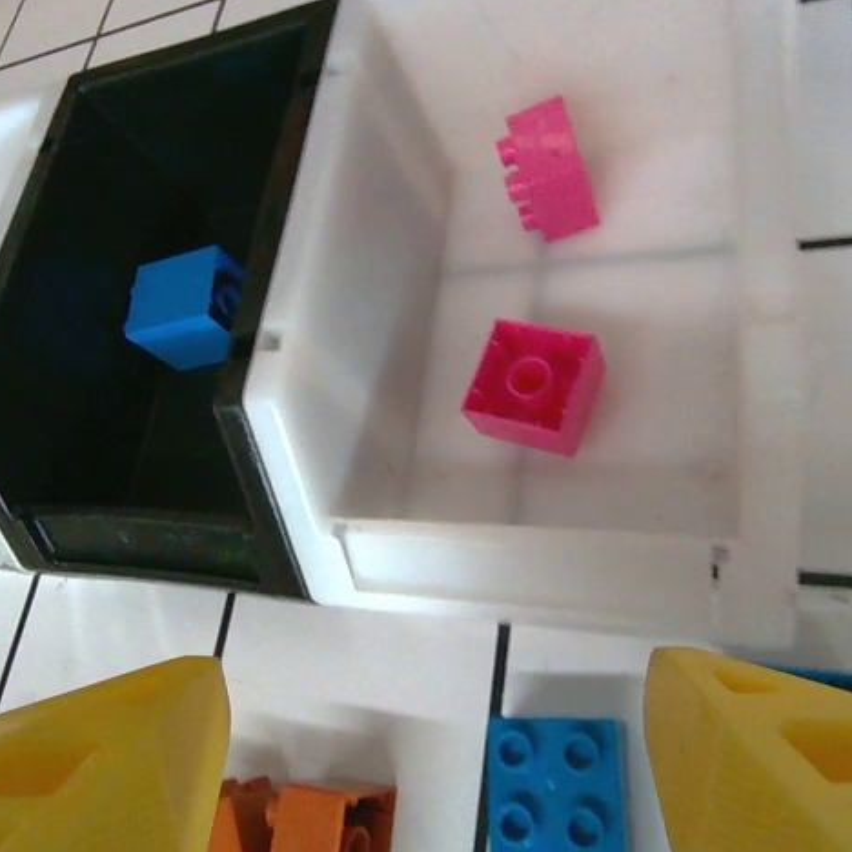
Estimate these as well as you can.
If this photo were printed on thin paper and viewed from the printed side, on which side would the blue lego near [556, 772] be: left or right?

Right.

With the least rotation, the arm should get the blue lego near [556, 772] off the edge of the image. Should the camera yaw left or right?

Left.

